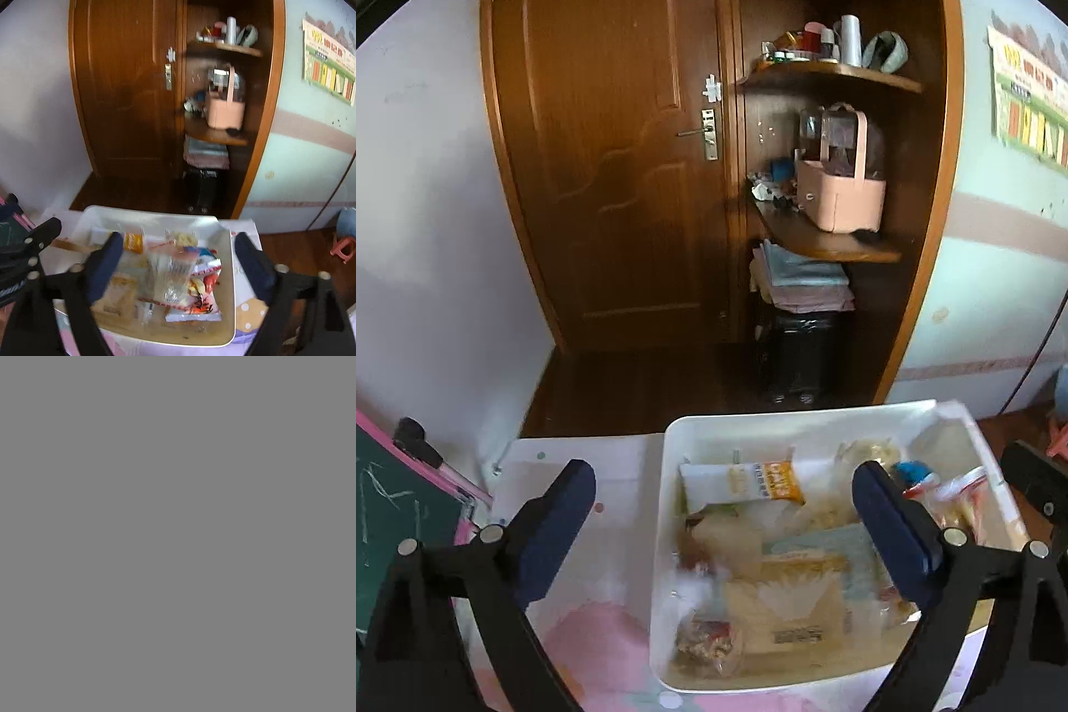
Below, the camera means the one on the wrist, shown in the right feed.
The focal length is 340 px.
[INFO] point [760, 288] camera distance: 108.9 cm
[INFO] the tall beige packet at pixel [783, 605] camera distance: 21.6 cm
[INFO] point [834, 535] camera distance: 24.9 cm
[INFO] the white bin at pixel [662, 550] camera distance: 22.7 cm
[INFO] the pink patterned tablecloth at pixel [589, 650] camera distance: 21.5 cm
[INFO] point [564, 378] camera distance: 145.8 cm
